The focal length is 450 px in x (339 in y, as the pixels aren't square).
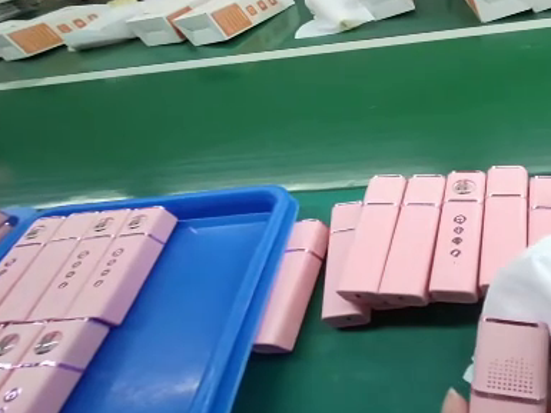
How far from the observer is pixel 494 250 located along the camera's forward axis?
0.878ft

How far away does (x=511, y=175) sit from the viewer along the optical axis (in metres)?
0.296

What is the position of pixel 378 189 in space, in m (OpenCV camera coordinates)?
(0.076, -0.015, 0.341)

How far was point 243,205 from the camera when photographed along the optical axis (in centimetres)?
42.4

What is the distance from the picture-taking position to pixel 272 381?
0.329 m

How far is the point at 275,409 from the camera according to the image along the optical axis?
31.6 cm

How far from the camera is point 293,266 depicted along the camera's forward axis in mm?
360

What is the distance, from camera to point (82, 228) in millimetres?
463

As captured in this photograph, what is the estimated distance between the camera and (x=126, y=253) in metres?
0.421

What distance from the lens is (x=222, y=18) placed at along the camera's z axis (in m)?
0.834
